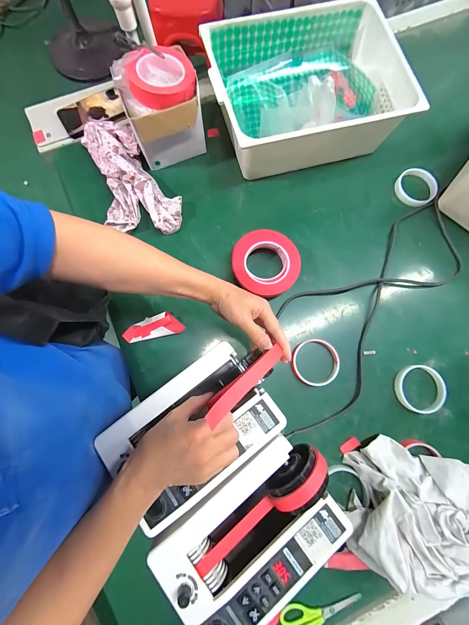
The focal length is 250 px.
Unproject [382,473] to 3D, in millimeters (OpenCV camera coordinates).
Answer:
(237, 258, 403)

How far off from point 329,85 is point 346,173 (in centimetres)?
17.7

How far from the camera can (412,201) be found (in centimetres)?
54.3

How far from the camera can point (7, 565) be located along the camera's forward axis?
0.161m

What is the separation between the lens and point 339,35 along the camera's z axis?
548 millimetres

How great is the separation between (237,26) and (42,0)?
6.955ft

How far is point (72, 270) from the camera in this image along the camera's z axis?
0.846ft

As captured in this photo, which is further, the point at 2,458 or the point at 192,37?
the point at 192,37

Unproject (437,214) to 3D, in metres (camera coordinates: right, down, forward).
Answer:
(0.435, -0.210, 0.540)

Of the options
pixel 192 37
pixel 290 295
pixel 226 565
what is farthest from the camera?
pixel 192 37

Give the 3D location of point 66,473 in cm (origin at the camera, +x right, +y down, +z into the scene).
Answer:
(-15.3, 14.7, 22.9)

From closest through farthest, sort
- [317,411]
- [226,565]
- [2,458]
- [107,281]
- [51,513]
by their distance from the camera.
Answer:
1. [2,458]
2. [51,513]
3. [107,281]
4. [226,565]
5. [317,411]

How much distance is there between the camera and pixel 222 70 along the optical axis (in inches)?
20.92

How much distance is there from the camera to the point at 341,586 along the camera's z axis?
40.7 cm

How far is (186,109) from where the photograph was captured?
44.2cm

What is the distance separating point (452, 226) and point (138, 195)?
66.1cm

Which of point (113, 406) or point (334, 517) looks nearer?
point (334, 517)

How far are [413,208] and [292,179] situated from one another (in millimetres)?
268

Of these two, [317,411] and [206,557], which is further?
[317,411]

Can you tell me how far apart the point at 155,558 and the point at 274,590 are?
0.137m

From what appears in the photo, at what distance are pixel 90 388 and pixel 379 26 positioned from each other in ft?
2.796

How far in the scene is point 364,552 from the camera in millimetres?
379

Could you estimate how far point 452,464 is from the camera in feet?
1.335
